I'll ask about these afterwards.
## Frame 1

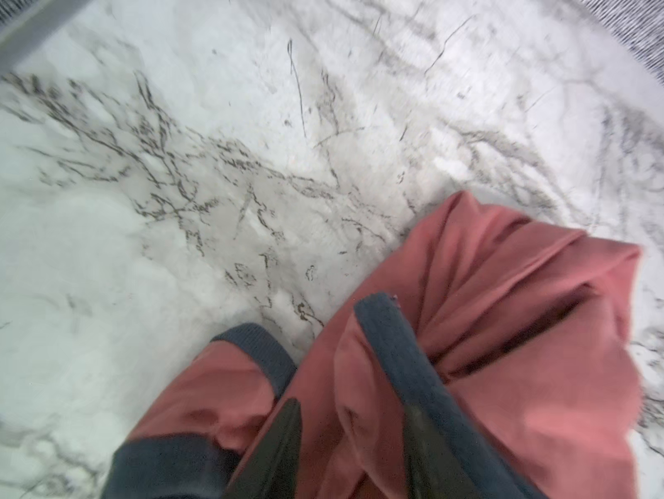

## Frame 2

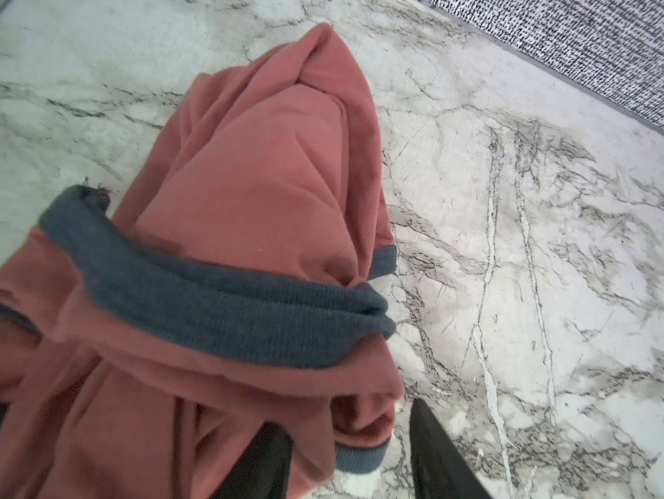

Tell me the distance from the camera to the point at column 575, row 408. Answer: Approx. 0.186m.
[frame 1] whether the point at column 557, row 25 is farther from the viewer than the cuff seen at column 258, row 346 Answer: Yes.
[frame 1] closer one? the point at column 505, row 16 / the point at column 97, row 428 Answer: The point at column 97, row 428.
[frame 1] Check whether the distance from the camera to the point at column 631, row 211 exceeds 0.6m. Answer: No.
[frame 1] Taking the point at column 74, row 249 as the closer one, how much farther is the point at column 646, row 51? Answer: Approx. 0.146m.
